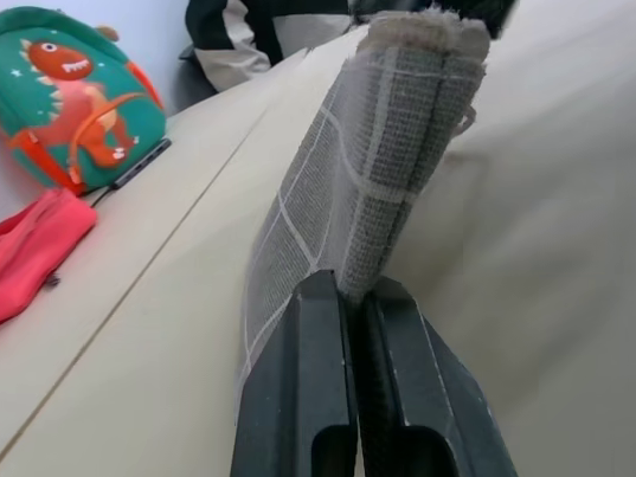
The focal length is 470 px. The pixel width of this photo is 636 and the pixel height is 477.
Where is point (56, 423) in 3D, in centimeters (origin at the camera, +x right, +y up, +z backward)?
(-14.5, -10.2, -24.2)

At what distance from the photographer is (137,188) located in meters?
0.571

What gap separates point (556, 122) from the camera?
0.848ft

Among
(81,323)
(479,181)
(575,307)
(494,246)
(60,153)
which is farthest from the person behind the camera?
(60,153)

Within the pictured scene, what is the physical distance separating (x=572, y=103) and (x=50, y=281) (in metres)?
0.458

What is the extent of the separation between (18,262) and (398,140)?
0.472 metres

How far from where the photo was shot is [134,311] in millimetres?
305

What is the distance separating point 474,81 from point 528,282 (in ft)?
0.425

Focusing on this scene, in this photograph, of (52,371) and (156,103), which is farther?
(156,103)

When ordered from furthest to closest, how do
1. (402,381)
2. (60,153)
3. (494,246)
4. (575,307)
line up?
(60,153), (494,246), (575,307), (402,381)

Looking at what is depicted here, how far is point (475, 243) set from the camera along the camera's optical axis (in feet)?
0.686

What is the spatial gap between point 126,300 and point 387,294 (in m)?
0.293

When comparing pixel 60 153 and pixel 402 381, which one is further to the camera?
pixel 60 153

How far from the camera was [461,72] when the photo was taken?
0.219 feet

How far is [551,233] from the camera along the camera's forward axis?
0.193 metres

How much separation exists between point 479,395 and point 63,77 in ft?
2.558

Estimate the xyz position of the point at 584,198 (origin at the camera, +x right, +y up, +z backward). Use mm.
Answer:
(116, 18, -201)

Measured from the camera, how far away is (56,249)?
468mm

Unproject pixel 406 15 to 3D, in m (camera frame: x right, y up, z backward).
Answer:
(0.012, 0.032, -0.066)

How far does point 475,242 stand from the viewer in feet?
0.688

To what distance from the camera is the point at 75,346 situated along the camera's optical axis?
1.001 ft

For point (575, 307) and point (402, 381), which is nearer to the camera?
point (402, 381)

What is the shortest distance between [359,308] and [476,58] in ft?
0.139
